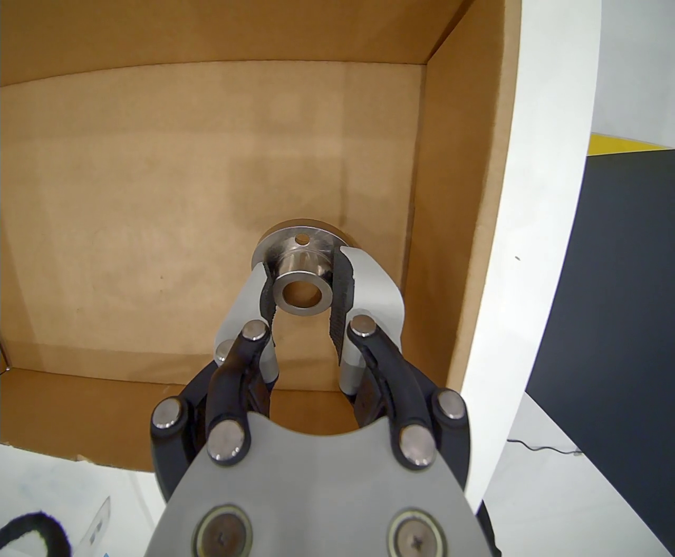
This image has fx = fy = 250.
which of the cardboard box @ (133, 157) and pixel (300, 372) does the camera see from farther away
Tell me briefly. Looks like pixel (300, 372).
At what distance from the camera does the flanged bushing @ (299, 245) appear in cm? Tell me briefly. Close to 12.3 centimetres.
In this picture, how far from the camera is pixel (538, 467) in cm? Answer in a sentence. That's 115.7 centimetres.
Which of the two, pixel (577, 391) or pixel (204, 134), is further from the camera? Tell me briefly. Pixel (577, 391), I'd say.
